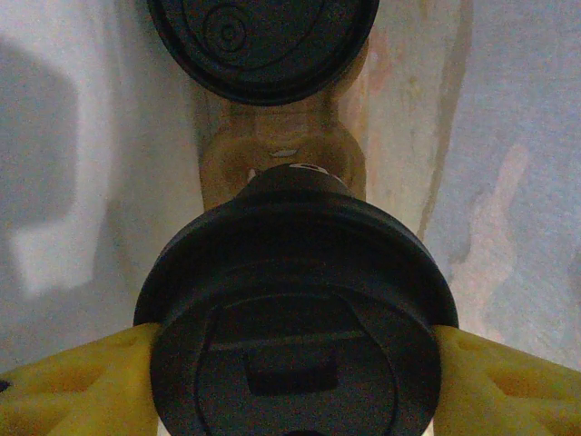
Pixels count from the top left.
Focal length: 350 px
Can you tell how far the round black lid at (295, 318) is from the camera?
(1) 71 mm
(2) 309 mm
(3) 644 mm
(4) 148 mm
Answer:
1
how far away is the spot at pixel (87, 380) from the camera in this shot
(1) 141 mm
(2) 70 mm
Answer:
2
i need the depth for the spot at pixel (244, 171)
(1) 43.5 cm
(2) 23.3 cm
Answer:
2
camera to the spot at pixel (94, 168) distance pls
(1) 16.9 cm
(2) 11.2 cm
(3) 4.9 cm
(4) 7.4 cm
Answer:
2
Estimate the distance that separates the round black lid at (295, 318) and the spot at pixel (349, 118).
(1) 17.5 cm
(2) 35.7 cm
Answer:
1
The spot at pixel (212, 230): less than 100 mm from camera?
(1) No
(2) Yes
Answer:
2
